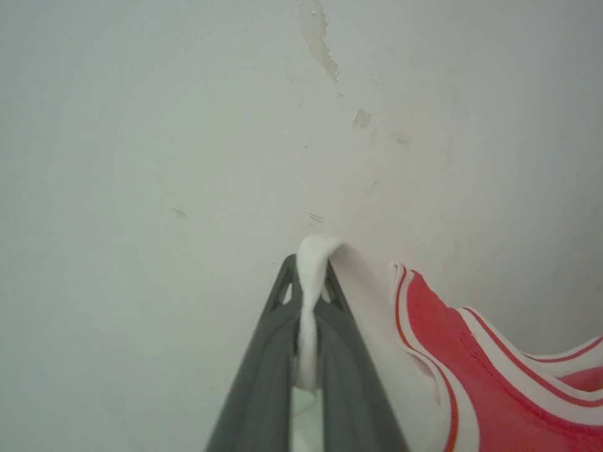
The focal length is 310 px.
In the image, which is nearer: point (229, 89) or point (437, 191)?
point (229, 89)

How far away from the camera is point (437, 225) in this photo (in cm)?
32.5

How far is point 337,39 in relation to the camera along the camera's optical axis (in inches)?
10.31

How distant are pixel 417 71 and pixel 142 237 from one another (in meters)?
0.291

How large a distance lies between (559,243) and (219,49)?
433 mm

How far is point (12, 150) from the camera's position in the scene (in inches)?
9.06

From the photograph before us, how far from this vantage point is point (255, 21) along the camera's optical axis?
0.241 metres

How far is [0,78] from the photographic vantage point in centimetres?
21.4

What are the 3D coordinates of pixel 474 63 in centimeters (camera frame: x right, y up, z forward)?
(16.9, 16.0, 28.8)

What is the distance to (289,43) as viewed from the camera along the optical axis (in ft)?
0.832

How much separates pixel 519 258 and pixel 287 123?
31.7 cm

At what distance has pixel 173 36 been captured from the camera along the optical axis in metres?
0.231

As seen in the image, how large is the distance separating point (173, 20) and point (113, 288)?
0.225 meters

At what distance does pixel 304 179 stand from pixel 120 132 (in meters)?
0.153

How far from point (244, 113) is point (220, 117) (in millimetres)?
20

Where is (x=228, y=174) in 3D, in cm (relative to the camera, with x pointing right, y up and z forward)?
(-6.4, 4.4, 27.2)

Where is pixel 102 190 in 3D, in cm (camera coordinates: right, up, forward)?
(-16.1, 2.9, 25.4)

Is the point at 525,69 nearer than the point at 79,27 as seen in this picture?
No

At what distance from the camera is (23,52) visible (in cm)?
21.2

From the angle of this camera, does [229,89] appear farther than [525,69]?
No

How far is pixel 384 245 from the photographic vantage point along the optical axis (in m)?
0.322
